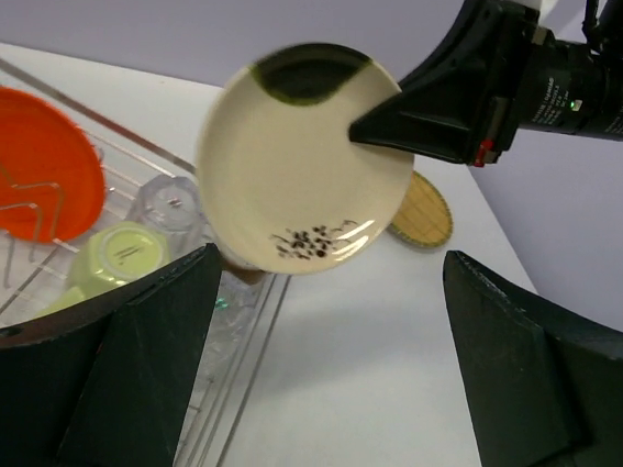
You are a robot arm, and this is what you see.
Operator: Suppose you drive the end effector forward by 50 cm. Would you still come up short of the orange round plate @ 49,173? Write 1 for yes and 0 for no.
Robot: 0
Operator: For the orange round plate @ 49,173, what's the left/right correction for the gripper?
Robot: left 27.6 cm
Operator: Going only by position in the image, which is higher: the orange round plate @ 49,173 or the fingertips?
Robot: the orange round plate @ 49,173
